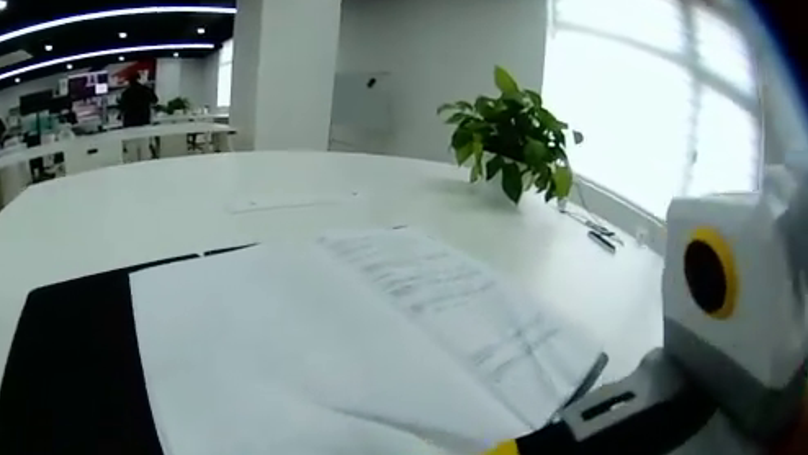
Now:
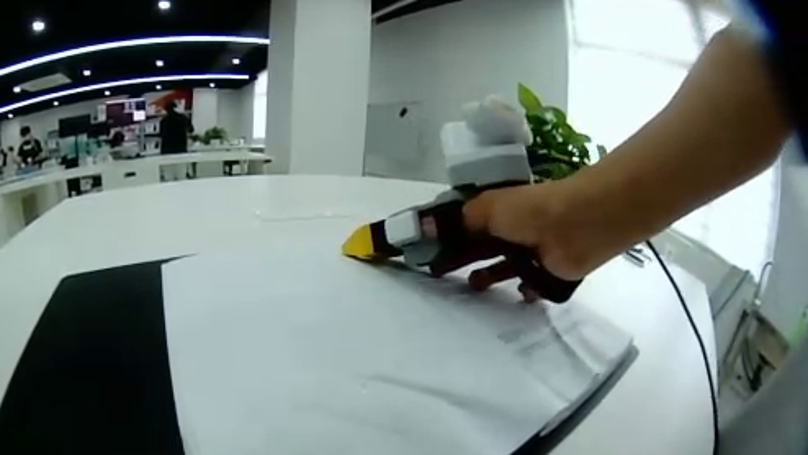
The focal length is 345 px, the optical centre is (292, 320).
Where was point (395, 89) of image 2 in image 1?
[364, 59]
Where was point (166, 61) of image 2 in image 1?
[129, 32]
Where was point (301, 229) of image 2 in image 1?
[271, 223]
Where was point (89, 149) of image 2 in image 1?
[51, 125]
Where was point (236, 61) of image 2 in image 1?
[201, 30]
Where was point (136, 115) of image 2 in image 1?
[98, 88]
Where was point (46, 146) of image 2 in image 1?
[8, 124]
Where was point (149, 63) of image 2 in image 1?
[112, 35]
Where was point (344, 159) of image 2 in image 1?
[310, 131]
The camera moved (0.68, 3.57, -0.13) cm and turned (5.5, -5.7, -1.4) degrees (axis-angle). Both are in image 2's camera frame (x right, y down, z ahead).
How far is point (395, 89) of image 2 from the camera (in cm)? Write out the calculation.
Same point in image 1: (364, 59)
Lens distortion: too large to triangulate
Depth ~ 289.3 cm
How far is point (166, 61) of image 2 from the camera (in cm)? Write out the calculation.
Same point in image 1: (129, 32)
Lens distortion: too large to triangulate
Depth ~ 468.5 cm
